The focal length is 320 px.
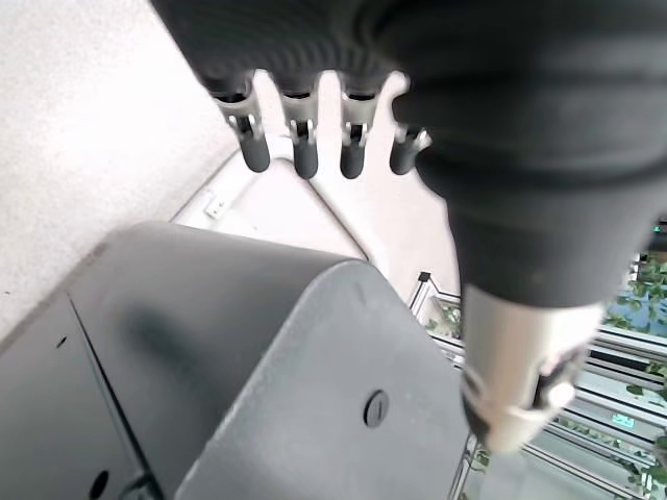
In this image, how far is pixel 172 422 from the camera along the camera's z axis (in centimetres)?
13.2

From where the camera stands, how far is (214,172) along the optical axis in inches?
21.58

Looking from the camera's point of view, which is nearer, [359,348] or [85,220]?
[359,348]

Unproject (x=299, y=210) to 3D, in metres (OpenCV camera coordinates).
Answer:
(-0.085, -0.122, 0.690)

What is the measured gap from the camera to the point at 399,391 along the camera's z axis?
202 mm

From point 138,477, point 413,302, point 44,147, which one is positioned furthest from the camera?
point 413,302

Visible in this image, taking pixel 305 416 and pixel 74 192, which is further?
pixel 74 192

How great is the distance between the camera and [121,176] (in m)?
0.464

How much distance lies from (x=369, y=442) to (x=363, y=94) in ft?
0.576

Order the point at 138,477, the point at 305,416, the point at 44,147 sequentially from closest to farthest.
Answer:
1. the point at 138,477
2. the point at 305,416
3. the point at 44,147

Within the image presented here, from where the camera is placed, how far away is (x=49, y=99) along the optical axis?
39.9cm

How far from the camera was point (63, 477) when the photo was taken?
148 millimetres

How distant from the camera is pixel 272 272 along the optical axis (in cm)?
16.3

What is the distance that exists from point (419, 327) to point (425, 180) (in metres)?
0.159

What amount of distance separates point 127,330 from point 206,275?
0.069m

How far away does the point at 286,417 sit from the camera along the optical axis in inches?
5.43

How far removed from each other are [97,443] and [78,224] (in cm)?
40.2

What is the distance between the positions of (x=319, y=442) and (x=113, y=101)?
515 millimetres

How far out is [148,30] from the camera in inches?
18.01

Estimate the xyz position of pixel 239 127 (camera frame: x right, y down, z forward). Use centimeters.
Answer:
(-4.3, -6.0, 13.9)

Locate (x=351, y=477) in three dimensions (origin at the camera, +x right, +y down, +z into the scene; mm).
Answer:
(6, 111, 174)

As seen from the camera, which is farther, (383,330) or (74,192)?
(74,192)

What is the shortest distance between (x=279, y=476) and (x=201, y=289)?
10.9cm
